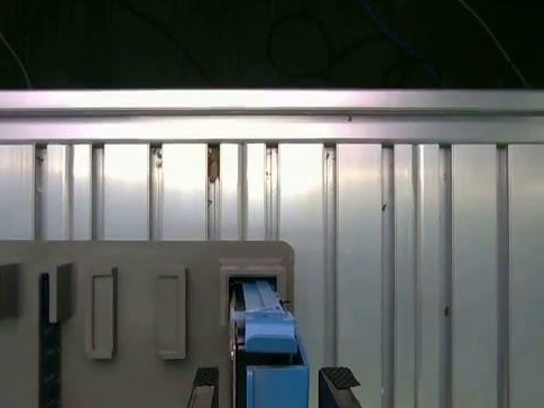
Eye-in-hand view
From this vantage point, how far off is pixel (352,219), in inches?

12.2 in

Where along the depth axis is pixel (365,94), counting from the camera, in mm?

313 mm

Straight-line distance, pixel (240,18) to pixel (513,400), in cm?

106.4 cm

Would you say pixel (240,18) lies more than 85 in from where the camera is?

No

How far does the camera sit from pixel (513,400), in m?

0.310 m

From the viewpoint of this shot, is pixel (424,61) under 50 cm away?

No

